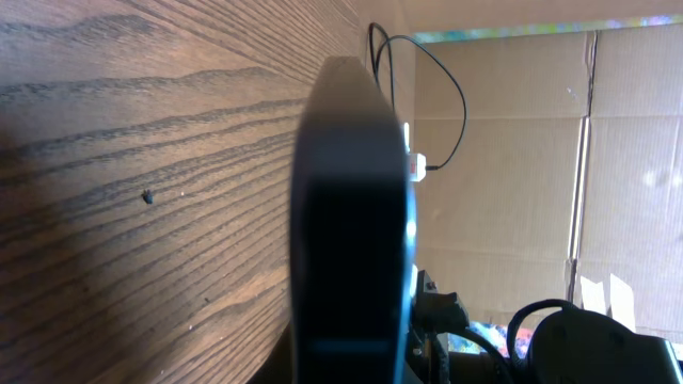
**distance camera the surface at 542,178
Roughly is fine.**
0.94 m

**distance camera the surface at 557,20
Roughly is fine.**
0.86 m

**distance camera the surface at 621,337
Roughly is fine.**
0.19 m

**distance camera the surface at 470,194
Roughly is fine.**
1.00 m

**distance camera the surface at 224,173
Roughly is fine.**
0.17 m

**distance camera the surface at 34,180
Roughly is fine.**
0.09 m

